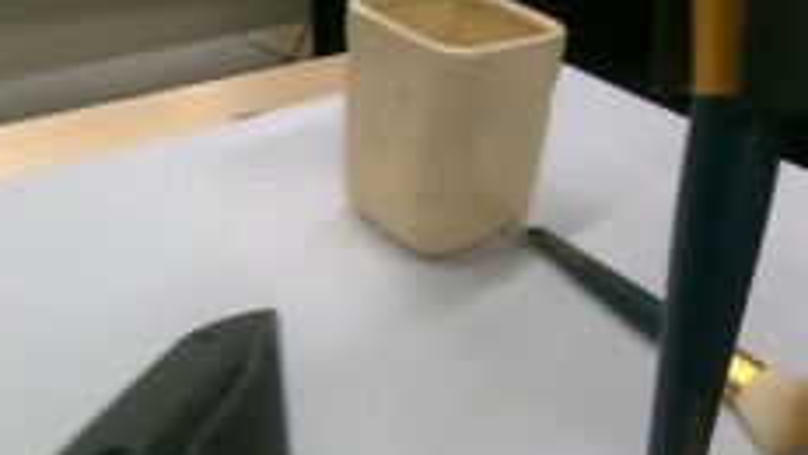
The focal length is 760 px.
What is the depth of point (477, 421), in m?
0.301
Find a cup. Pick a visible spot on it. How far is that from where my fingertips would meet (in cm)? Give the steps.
Where the fingertips would meet: pixel (552, 355), depth ~ 11.4 cm
Cup: pixel (452, 110), depth ~ 32.8 cm
Ahead = object depth - fingertip depth = 32.8 - 11.4 = 21.4 cm
Right of the fingertips ~ -2.5 cm
Down from the fingertips ~ -9.2 cm
Straight-line distance = sqrt(ahead**2 + right**2 + down**2) = sqrt(21.4**2 + (-2.5)**2 + (-9.2)**2) = 23.4 cm
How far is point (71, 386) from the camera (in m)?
0.284
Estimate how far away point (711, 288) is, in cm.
14.0
